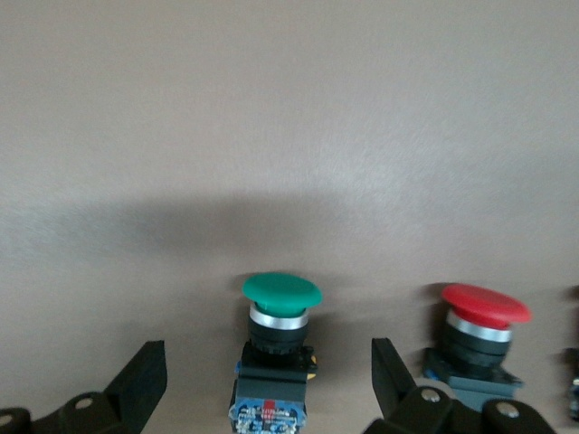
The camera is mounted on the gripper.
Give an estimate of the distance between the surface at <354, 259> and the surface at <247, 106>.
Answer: Approx. 9.7 cm
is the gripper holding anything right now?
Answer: no, nothing
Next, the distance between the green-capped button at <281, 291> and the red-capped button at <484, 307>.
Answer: Approx. 9.3 cm
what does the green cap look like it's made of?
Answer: it looks like it's made of plastic.
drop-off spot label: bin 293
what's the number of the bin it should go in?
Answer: bin 293
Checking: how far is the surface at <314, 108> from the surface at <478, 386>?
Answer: Approx. 15.7 cm
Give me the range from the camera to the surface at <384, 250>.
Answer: Approx. 18.5 cm
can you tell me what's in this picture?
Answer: two mushroom-style push buttons, one green and one red, sit on a plain greyish-beige surface near black gripper parts, with a bit of something else cut off at the right edge.
